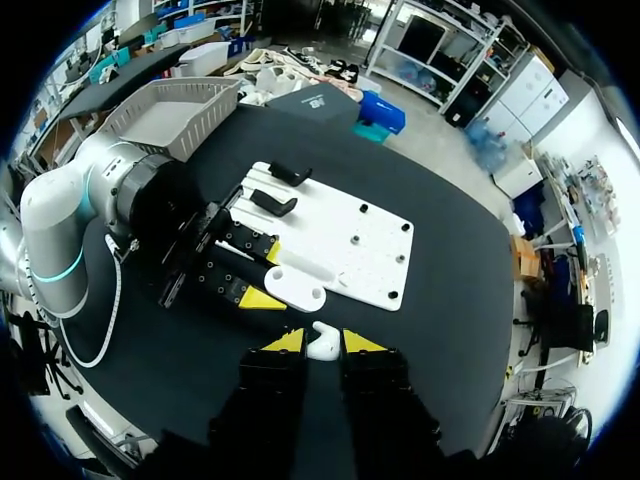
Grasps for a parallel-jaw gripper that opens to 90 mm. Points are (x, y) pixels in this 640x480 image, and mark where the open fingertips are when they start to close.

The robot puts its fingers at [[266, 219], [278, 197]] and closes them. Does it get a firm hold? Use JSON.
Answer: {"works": true}

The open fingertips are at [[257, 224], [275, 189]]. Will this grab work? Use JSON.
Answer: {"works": true}

